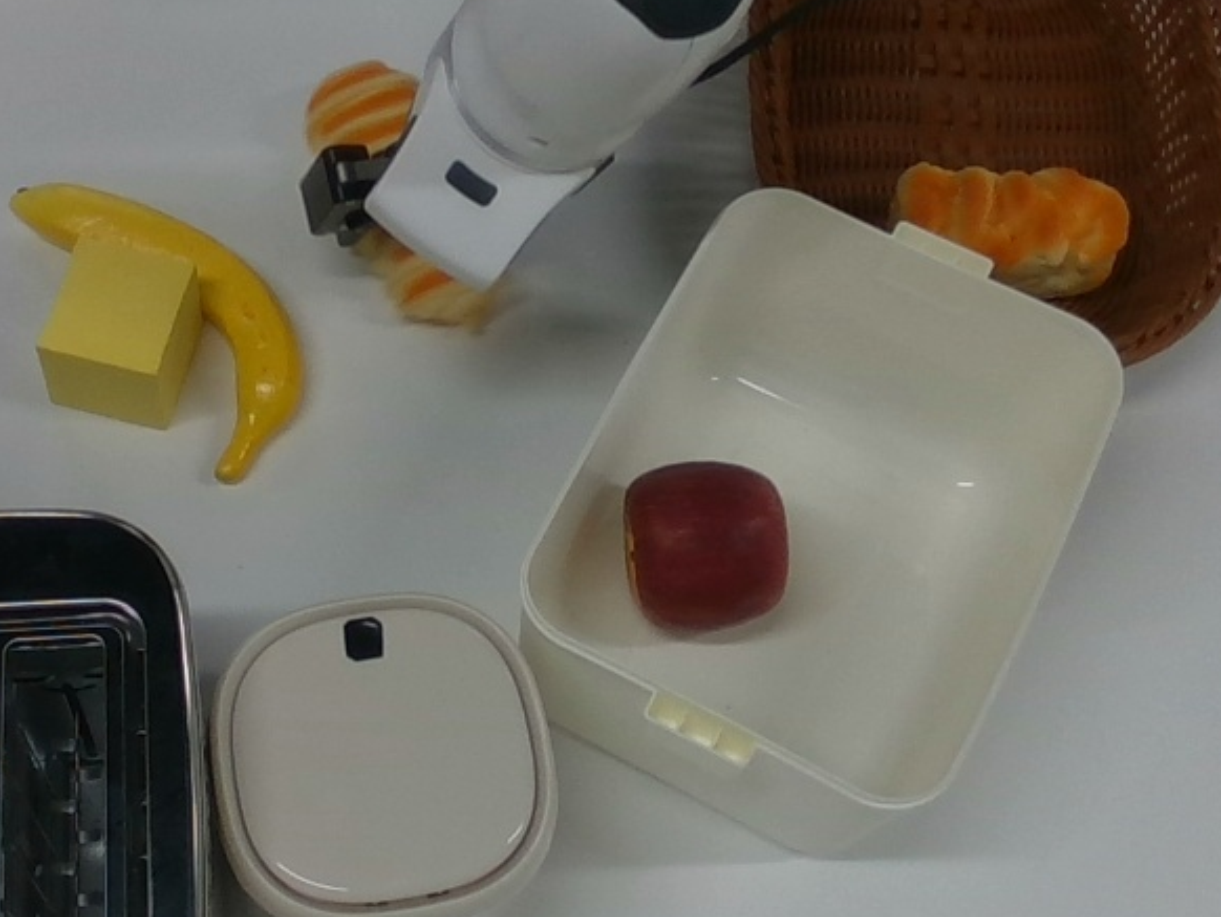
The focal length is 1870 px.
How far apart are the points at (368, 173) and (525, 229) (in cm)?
12.1
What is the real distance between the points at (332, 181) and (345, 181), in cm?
0.9
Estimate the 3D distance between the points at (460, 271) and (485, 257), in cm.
1.2
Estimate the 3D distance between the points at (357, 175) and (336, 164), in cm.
1.1
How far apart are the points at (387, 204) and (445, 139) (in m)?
0.035
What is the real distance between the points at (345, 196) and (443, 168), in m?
0.105
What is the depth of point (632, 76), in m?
0.662
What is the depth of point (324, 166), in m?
0.869
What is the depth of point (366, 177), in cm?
85.9
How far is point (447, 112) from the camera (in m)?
0.756
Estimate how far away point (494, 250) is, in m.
0.765
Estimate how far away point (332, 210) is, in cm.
87.7
